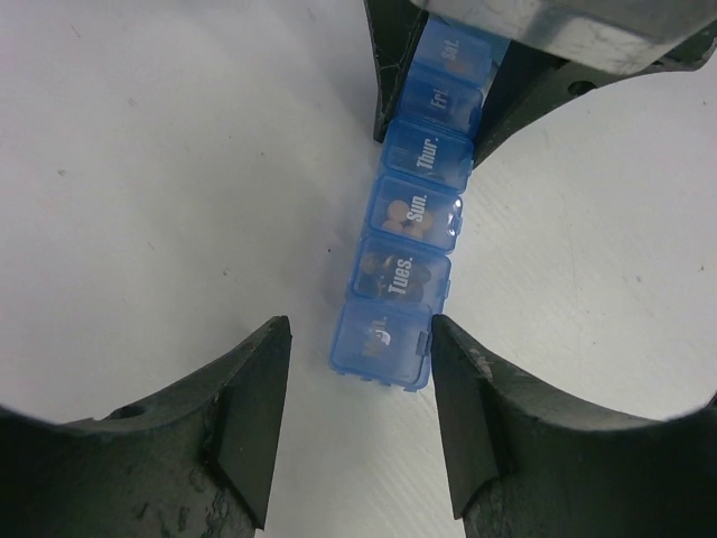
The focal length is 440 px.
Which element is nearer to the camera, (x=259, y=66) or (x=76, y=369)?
(x=76, y=369)

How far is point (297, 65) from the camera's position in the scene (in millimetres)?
218

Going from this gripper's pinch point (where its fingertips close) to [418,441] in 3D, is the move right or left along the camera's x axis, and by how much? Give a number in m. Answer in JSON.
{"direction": "right", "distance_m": 0.025}

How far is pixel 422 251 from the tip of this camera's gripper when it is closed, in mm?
50

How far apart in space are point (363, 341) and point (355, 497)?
6.3cm

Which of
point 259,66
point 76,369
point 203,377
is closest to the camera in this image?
point 203,377

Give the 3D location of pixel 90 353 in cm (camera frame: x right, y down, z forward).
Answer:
(-10.8, 3.3, 17.0)

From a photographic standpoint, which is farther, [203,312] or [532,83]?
[203,312]

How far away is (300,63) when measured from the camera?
0.219 m

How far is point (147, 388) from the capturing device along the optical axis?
0.559 feet

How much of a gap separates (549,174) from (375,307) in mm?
125

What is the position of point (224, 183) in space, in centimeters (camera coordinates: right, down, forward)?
(-6.3, -3.8, 19.7)

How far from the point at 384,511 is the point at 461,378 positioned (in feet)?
0.342

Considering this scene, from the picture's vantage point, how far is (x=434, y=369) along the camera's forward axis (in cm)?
13.7

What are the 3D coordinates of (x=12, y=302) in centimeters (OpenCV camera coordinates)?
(-13.9, 1.3, 17.0)

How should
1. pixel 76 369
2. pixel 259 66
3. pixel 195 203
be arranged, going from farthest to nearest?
pixel 259 66 > pixel 195 203 > pixel 76 369

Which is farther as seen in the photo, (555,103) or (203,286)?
(203,286)

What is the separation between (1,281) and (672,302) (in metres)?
0.306

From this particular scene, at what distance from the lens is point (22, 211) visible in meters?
0.179

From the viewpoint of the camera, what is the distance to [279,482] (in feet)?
0.558

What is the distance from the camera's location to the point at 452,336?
0.390ft

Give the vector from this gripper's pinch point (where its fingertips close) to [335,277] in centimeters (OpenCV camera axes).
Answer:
(-1.1, -1.5, 4.5)

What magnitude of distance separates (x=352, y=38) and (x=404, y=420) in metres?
0.192

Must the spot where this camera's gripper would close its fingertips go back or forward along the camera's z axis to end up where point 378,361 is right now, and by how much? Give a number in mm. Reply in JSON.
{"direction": "forward", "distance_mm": 20}

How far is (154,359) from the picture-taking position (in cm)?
17.3

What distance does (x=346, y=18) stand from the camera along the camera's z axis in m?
0.231

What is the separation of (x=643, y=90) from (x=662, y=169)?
0.052 m
